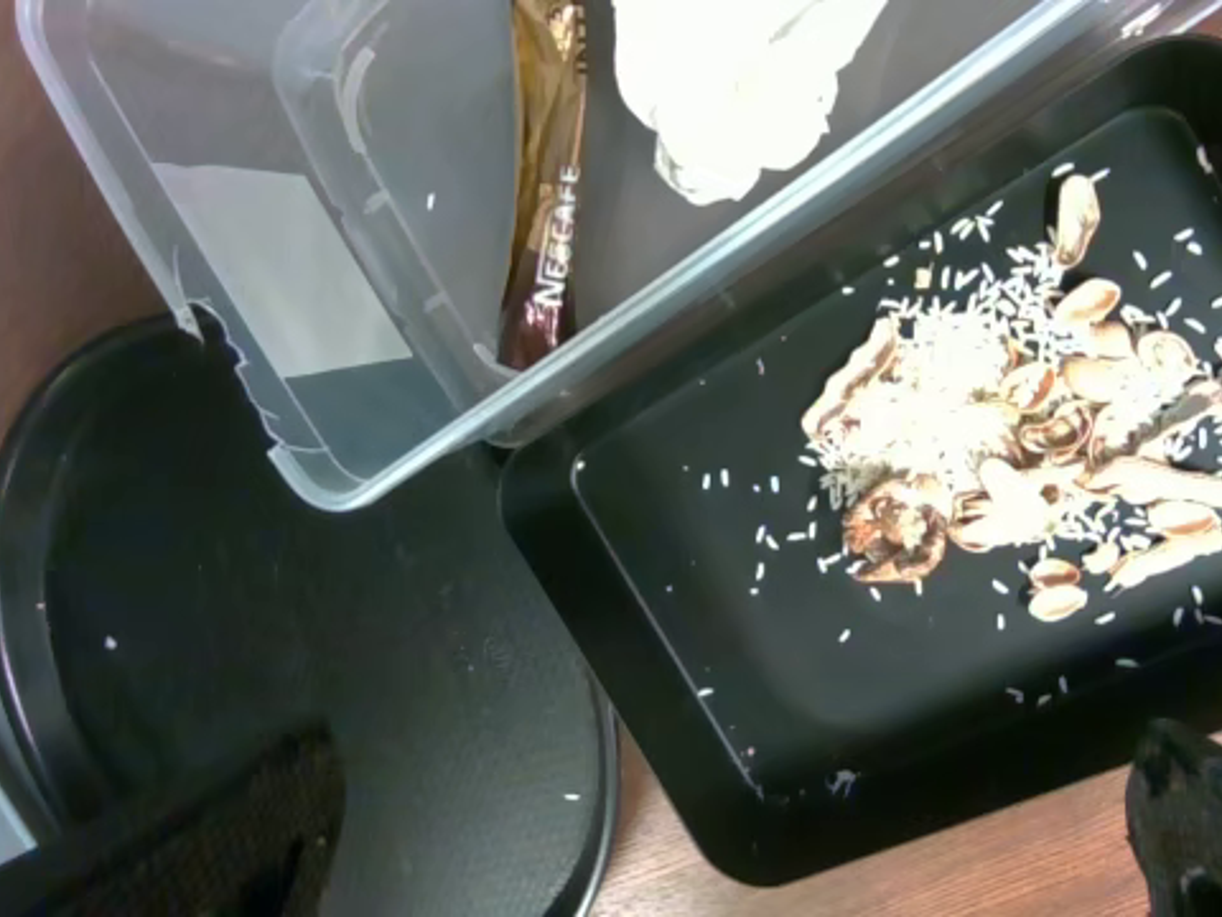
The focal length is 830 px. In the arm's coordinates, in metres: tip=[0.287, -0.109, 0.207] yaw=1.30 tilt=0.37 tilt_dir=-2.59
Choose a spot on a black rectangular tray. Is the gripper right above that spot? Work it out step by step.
Black rectangular tray: at (849, 714)
Going straight down, the gripper lands at: (897, 455)
Error right in the picture ~ -0.014 m
Error up in the picture ~ -0.106 m
Picture right, in the arm's axes = (cos(yaw), sin(yaw)) = (cos(1.30), sin(1.30)) = (0.267, 0.964)
Picture up, in the arm's axes = (-sin(yaw), cos(yaw)) = (-0.964, 0.267)
Move = error right * picture right + error up * picture up = -0.014 * (0.267, 0.964) + (-0.106) * (-0.964, 0.267) = (0.098, -0.042) m
Target = tip + move = (0.287, -0.109) + (0.098, -0.042) = (0.385, -0.151) m
Length of the move = sqrt(0.098**2 + (-0.042)**2) = 0.107 m
Lined up (within 0.02 m)? 0.107 >= 0.02, so no
